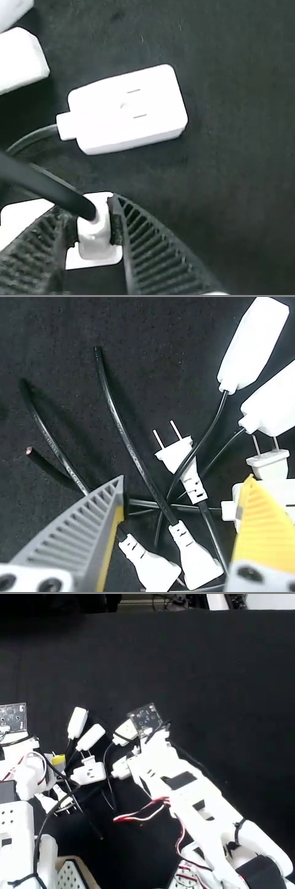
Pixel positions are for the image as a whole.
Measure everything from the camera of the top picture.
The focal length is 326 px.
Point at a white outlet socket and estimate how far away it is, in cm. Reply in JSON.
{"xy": [125, 109], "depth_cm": 14.1}
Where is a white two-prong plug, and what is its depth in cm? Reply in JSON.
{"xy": [93, 240], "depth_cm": 12.0}
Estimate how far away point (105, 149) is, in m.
0.145
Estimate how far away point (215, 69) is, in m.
0.162
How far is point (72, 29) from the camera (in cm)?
17.0
